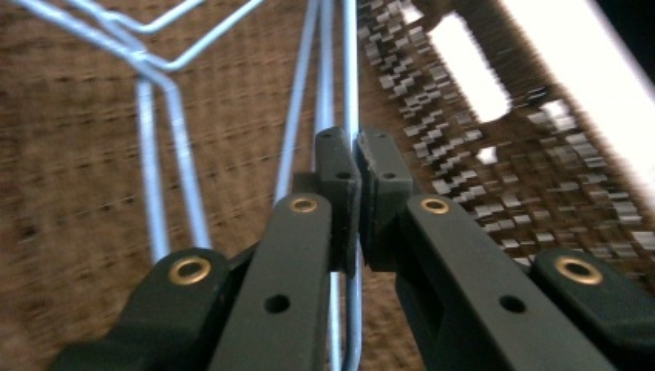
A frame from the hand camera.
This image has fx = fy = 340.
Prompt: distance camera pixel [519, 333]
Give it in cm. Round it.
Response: Close to 5 centimeters.

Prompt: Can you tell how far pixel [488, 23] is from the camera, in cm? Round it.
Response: Estimated at 20 centimeters.

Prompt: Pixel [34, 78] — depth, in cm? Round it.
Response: Roughly 18 centimeters from the viewpoint.

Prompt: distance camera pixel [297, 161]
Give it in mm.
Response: I'd estimate 225 millimeters.

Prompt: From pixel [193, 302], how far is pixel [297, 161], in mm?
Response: I get 174 millimeters.

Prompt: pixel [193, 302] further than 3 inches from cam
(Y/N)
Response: N

